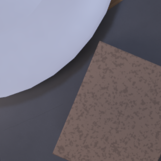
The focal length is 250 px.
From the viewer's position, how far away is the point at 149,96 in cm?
17.1

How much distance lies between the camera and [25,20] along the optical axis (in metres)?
0.22

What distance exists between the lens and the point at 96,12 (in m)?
0.20

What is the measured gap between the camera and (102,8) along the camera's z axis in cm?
19.9

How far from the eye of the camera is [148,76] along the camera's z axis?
170 mm

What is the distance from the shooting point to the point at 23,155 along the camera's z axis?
0.23 metres

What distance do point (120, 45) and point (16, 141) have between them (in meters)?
0.13

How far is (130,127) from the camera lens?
0.17 meters

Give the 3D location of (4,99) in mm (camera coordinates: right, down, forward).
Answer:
(-70, 18, 229)

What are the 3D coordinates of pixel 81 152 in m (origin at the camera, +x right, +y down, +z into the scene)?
(0.001, 0.051, 0.177)

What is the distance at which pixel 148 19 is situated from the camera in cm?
21.6
